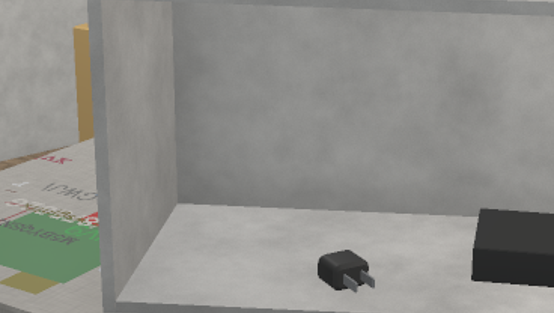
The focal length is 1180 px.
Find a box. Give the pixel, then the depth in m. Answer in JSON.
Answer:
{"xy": [523, 249], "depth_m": 0.742}

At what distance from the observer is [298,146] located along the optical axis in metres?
0.86

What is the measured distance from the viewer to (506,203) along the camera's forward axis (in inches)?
33.65

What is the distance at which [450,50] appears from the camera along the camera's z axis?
2.707ft

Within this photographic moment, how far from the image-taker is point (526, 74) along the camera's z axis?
82.3 cm

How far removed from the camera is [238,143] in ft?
2.85
